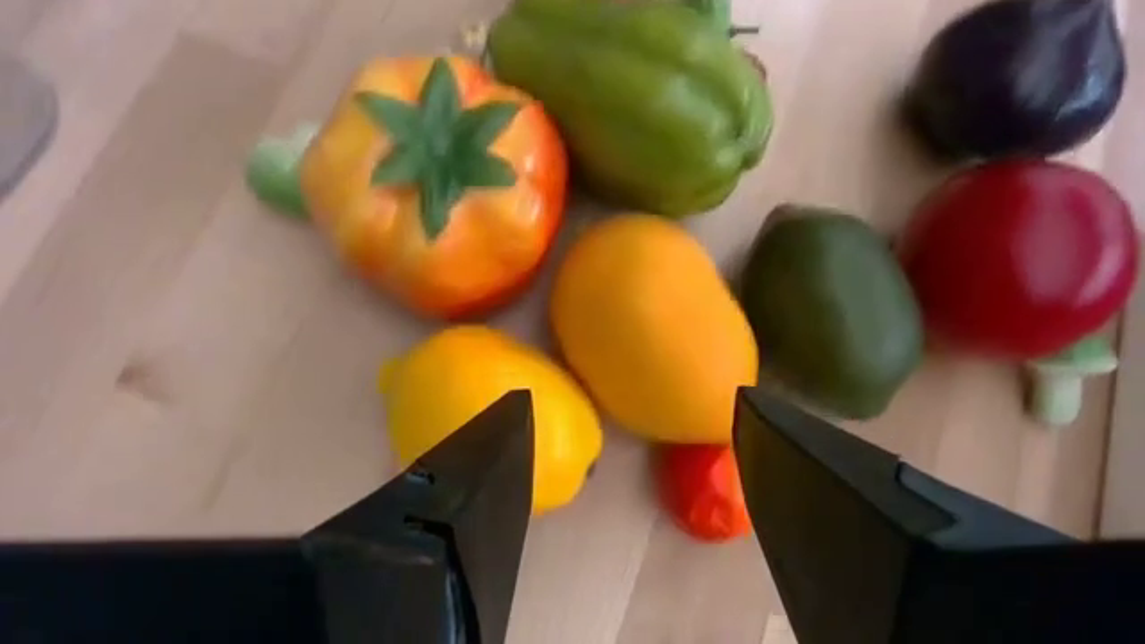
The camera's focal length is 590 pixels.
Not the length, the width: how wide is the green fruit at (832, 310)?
roughly 6.3 cm

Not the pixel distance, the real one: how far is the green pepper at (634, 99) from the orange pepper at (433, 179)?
Roughly 6.1 cm.

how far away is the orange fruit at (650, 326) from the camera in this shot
That's 16.5 cm.

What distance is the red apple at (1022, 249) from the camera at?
Close to 18.4 cm.

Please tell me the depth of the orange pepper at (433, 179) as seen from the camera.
Close to 15.8 cm.

